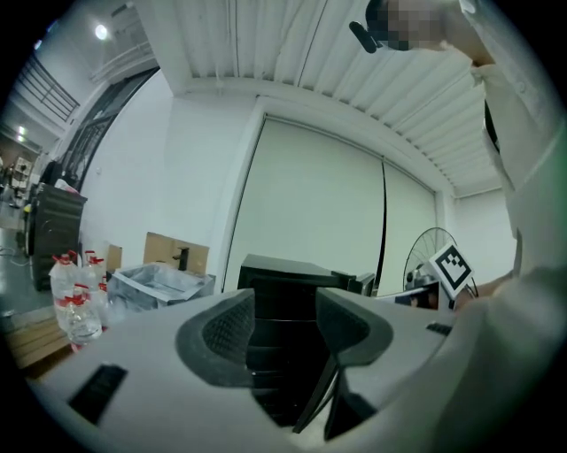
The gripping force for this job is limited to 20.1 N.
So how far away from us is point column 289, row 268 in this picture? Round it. about 47 centimetres
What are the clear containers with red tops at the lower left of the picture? They are clear plastic bottles.
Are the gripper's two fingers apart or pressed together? The two fingers are apart, with a gap between them.
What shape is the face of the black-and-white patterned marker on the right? The marker's face is square.
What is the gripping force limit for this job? 20.1 N
